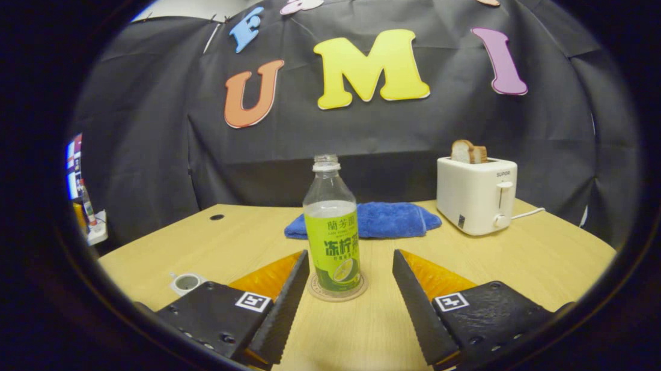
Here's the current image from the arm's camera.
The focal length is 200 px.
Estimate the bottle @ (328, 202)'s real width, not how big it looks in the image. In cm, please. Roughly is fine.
5 centimeters
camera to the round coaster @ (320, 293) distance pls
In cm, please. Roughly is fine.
22 centimeters
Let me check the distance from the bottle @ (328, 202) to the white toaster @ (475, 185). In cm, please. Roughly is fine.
28 centimeters
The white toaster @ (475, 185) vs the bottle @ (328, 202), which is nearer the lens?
The bottle
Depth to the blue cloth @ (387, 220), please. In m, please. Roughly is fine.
0.42 meters
